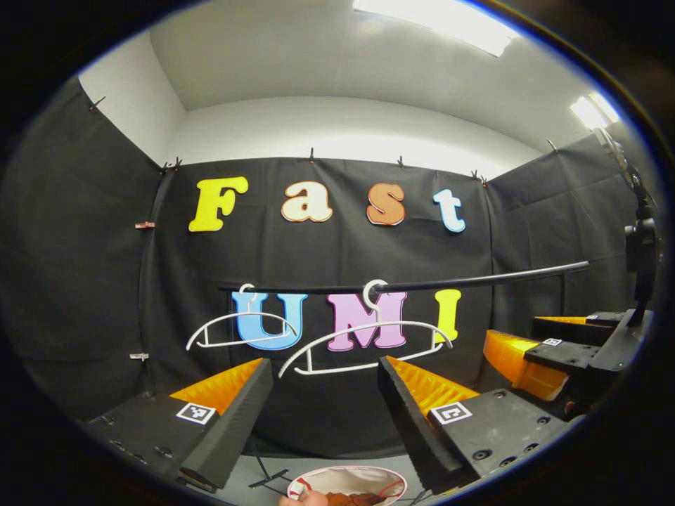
> Check whether the distance from the camera to the point at (x=185, y=223) is below 40 cm. (yes/no)
No.
> Check whether the distance from the camera to the point at (x=228, y=321) is below 130 cm. (yes/no)
Yes.
> Check whether the distance from the camera to the point at (x=241, y=201) is below 140 cm. (yes/no)
Yes.
> Check whether the distance from the camera to the point at (x=240, y=114) is below 90 cm. (yes/no)
No.
